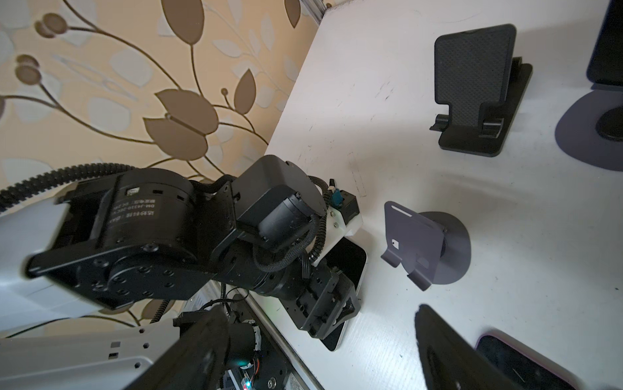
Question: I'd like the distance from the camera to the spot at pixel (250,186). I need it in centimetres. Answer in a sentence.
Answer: In this image, the depth of the spot at pixel (250,186) is roughly 17 centimetres.

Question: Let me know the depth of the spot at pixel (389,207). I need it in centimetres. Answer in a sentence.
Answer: The spot at pixel (389,207) lies at roughly 21 centimetres from the camera.

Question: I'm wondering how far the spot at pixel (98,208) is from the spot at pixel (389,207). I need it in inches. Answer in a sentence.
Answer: The actual distance between the spot at pixel (389,207) and the spot at pixel (98,208) is close to 9 inches.

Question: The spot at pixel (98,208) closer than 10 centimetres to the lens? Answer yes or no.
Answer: no

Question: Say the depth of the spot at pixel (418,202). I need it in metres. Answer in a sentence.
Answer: The distance between the lens and the spot at pixel (418,202) is 0.30 metres.

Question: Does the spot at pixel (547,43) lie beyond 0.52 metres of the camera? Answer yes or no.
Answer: no

